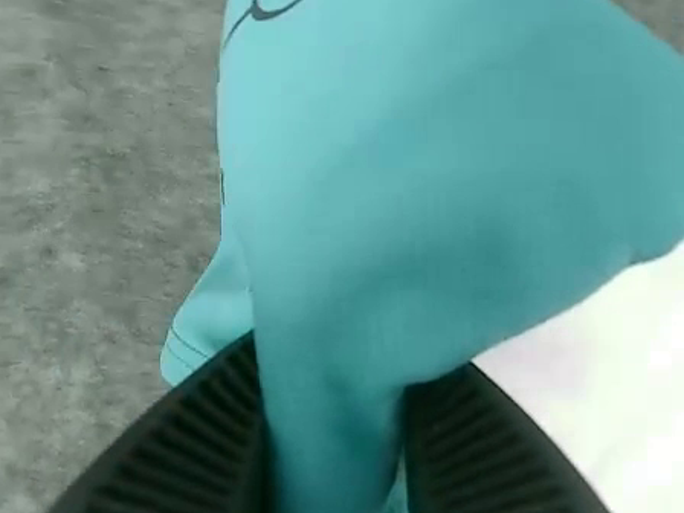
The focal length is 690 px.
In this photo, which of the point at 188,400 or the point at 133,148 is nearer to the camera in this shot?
the point at 188,400

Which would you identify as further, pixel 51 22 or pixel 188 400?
pixel 51 22

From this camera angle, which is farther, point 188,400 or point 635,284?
point 635,284

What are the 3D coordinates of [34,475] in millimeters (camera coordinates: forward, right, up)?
(252, -106, -75)

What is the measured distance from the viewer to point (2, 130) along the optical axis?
0.243 meters

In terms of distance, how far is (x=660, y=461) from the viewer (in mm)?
243

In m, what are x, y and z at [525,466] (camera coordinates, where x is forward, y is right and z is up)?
(0.092, 0.025, -0.028)

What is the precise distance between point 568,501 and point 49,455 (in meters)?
0.214

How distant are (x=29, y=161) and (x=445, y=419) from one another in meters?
0.194

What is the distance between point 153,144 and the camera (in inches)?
9.69

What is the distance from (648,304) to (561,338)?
34mm

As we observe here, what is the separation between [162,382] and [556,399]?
0.457 ft

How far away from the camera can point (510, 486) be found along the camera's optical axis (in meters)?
0.089

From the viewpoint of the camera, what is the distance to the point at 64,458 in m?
0.252

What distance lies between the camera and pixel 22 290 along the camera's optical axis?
0.809 ft

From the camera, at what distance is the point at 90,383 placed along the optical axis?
0.250 meters

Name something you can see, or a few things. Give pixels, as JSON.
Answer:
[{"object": "teal shirt", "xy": [455, 139]}]

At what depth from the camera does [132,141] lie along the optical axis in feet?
0.806
